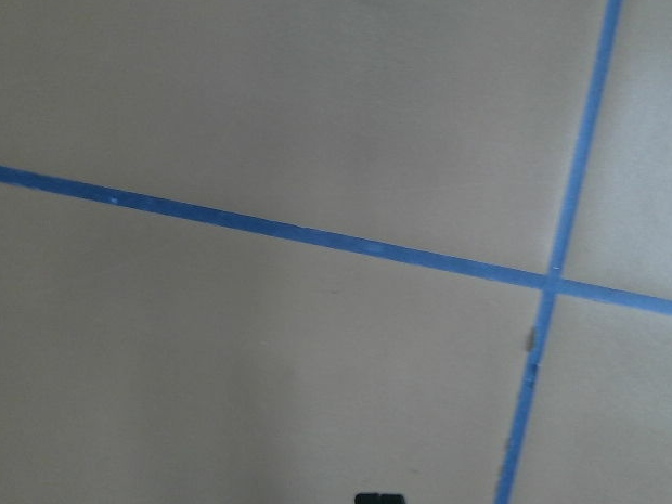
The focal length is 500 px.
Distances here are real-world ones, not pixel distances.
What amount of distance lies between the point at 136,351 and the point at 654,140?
1.212 feet

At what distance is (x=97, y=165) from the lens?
31.6cm

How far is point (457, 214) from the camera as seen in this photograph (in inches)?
12.99

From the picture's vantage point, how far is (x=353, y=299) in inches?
12.93

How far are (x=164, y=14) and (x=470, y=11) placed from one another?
0.196 meters

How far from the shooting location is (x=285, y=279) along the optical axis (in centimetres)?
32.6

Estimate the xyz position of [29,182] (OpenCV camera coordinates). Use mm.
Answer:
(-192, -44, 315)

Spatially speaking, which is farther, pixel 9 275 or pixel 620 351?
pixel 620 351

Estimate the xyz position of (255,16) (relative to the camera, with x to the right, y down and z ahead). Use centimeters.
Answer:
(-5.1, -14.9, 31.8)

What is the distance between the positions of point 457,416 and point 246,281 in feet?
0.548

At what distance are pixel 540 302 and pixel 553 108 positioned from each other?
5.08 inches

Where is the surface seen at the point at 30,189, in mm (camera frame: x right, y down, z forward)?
(-192, -40, 315)

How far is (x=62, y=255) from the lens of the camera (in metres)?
0.317

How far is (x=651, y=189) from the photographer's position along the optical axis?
336mm

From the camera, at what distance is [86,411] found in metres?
0.322

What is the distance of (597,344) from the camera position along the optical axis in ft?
1.111

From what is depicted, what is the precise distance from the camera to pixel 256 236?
0.323 m

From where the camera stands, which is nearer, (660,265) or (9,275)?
(9,275)

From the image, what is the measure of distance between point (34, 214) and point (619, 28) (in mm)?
398

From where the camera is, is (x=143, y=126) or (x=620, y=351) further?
(x=620, y=351)

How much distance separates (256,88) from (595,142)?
0.226 m
